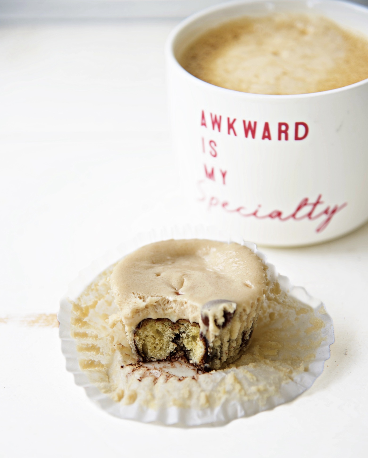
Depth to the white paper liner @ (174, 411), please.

28.3 centimetres

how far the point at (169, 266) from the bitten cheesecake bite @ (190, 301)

2.9 centimetres

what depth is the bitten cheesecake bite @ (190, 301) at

29.7 centimetres

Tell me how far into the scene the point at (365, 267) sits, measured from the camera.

36.1 centimetres

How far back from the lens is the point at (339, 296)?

34.5 centimetres

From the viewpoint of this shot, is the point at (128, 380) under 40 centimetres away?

yes

